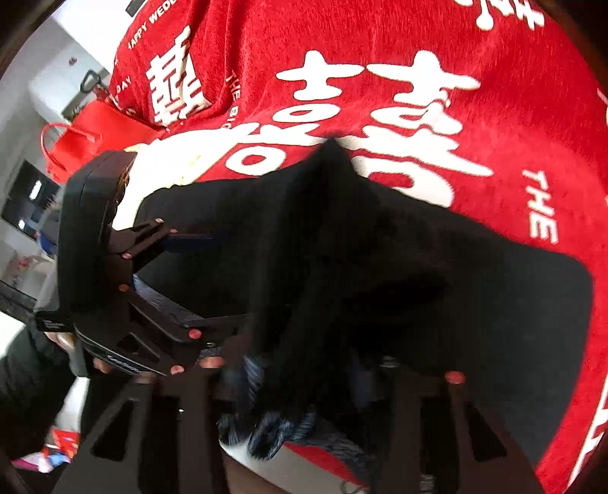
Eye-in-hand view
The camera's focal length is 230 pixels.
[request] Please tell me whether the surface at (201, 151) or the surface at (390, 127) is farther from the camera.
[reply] surface at (201, 151)
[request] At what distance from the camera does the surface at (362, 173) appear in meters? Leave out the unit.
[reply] 0.216
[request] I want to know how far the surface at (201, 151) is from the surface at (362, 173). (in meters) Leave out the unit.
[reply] 0.365
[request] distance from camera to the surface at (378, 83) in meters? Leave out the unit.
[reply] 0.276
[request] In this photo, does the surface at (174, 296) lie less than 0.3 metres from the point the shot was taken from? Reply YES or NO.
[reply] YES
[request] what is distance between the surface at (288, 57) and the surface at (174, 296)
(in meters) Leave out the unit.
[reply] 0.445
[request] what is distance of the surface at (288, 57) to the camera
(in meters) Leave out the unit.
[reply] 0.321
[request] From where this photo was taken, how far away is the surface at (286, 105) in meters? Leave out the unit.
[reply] 0.386
